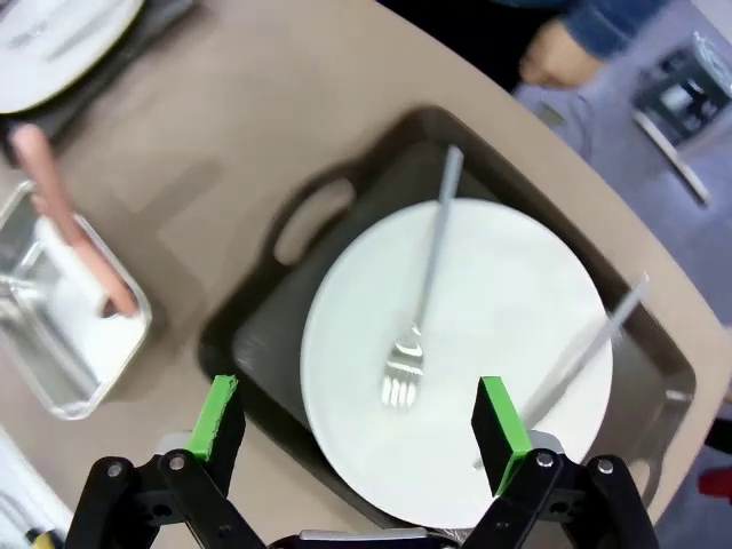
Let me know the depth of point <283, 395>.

Looks like 12.3 inches.

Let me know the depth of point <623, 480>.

Looks like 3.1 inches.

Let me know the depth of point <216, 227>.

Looks like 13.0 inches.

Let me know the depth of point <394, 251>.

Looks like 12.3 inches.

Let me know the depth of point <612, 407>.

Looks like 12.9 inches.

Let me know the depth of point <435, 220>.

Looks like 12.5 inches.

